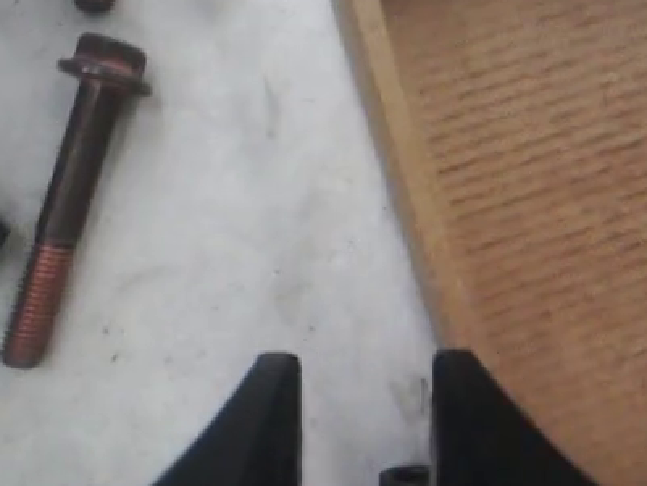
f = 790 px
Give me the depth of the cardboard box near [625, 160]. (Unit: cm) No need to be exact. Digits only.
20

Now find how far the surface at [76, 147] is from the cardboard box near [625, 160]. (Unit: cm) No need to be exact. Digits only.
13

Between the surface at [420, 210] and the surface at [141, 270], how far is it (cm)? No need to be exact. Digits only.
7

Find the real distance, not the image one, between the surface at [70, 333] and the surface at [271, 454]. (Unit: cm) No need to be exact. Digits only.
11

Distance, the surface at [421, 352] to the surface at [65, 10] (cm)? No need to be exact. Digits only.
12

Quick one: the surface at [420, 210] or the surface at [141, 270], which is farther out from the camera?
surface at [141, 270]

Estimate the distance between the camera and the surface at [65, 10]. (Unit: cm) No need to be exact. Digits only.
19

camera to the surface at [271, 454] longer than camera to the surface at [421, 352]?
No.

